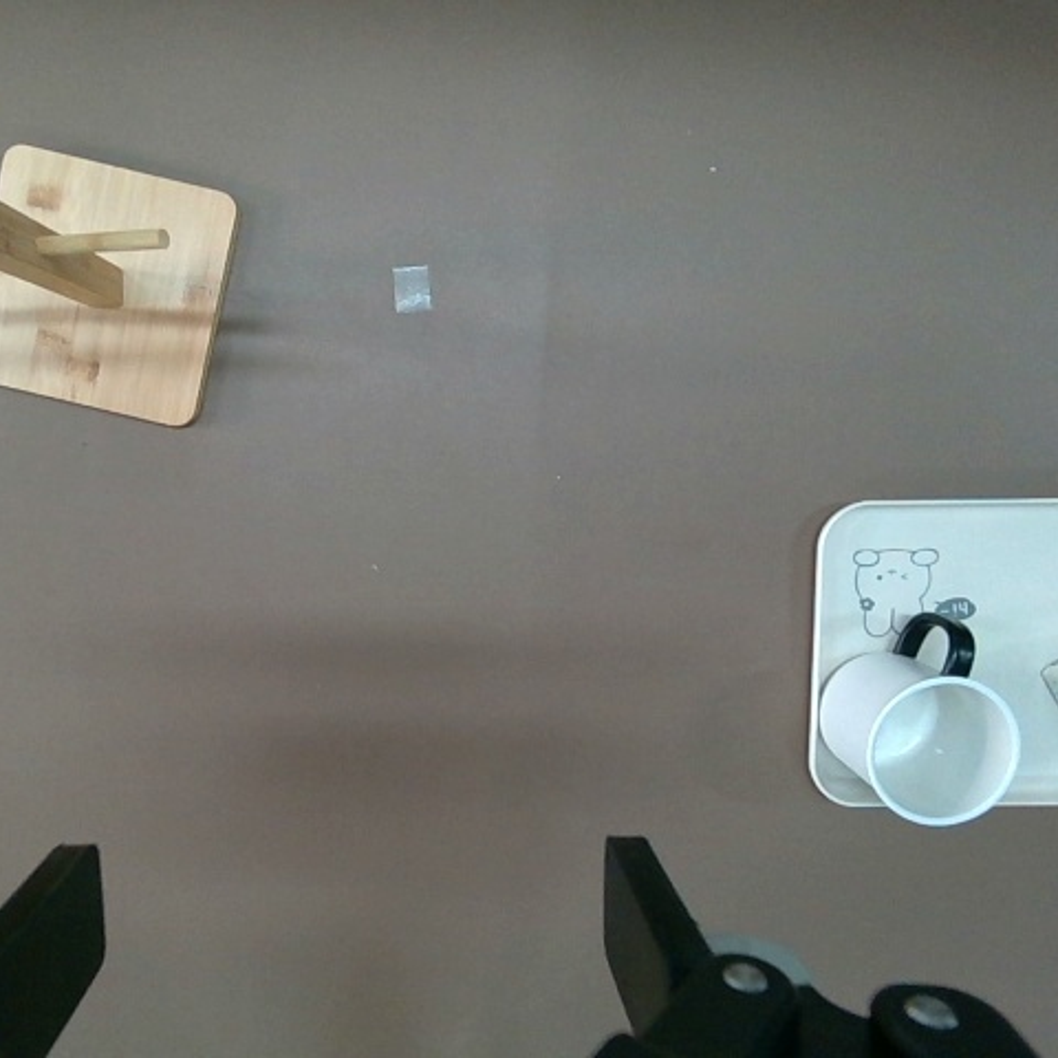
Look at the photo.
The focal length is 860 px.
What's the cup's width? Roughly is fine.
4 inches.

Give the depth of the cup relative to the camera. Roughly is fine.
23 inches.

